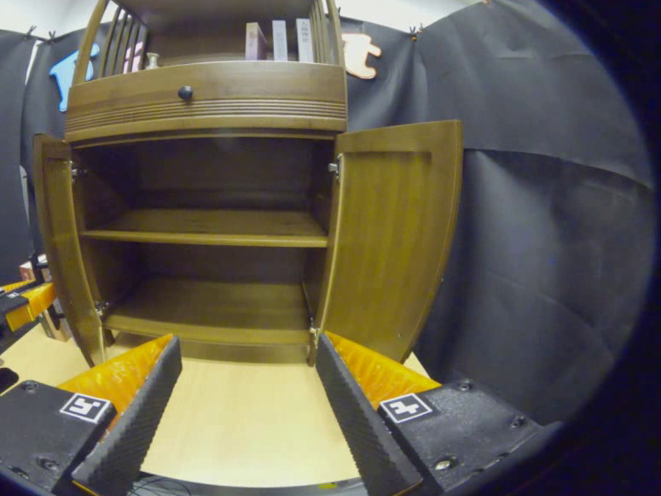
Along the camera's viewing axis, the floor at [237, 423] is 16.2 inches out.
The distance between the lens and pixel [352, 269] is 17.2 inches.
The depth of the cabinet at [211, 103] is 14.1 inches.
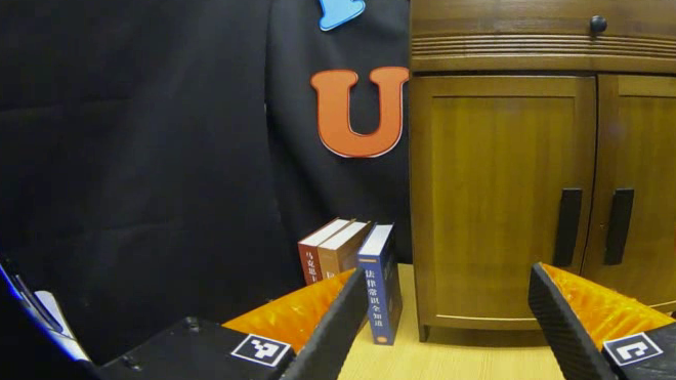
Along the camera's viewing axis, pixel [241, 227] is 39.8 inches out.
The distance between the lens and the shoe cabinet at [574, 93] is 13.2 inches.
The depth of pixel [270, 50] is 39.3 inches.
